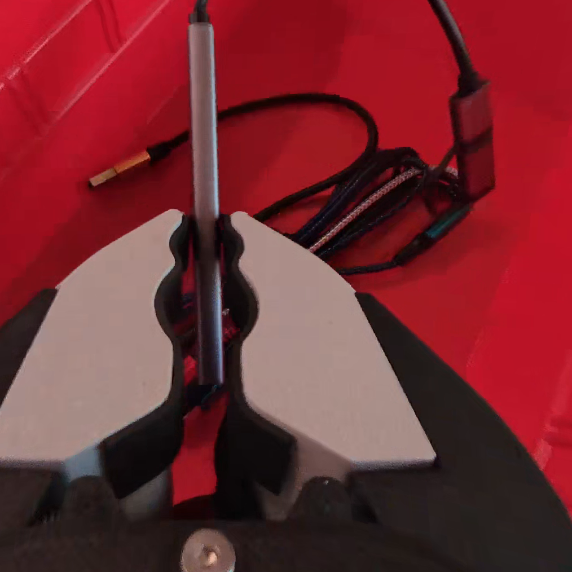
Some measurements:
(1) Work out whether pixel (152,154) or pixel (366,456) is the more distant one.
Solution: pixel (152,154)
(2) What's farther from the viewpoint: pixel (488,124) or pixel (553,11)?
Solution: pixel (553,11)
